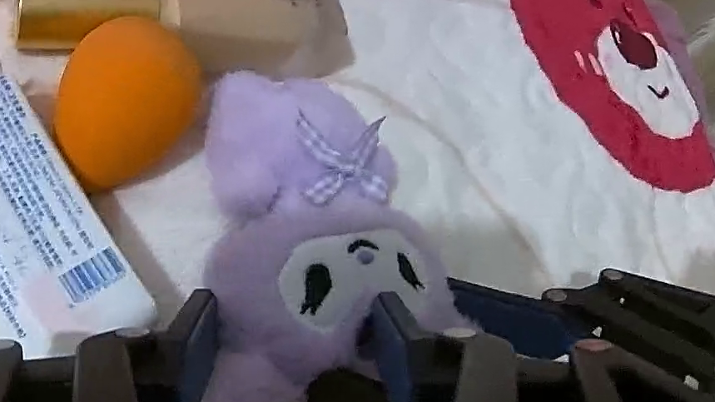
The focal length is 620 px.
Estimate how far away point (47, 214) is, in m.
0.14
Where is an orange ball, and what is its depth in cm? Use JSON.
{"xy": [128, 91], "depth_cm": 16.0}
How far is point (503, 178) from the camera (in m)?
0.25
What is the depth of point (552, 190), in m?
0.26
